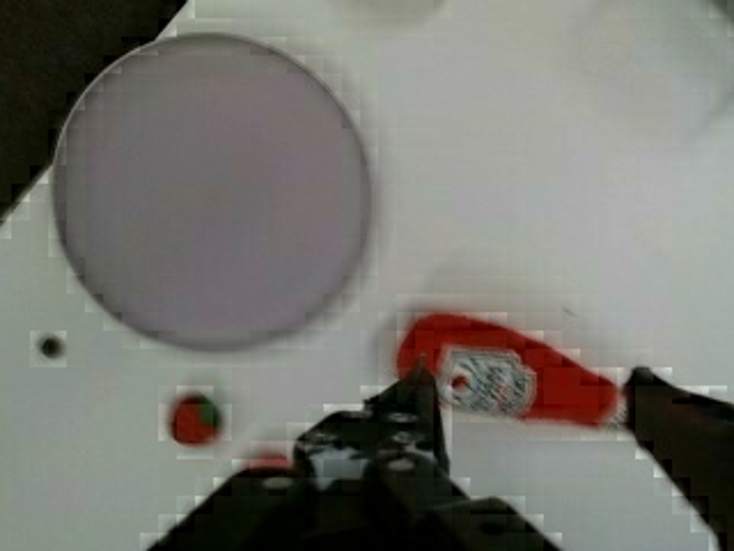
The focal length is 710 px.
How far into the scene is the Ketchup at pixel column 510, row 384, counting from the camera?
approx. 45.6 cm

Which is closer: point column 700, row 407, point column 666, row 506?
point column 700, row 407

Point column 301, row 143 is how far from the camera?
approx. 46.6 cm

How far is point column 425, row 308 from me, looking through this camera?
approx. 48.3 cm

What's the camera depth reading for point column 182, row 184?
approx. 45.9 cm

does point column 542, row 357 sit further than 80 cm away from the lens
True or false?
false

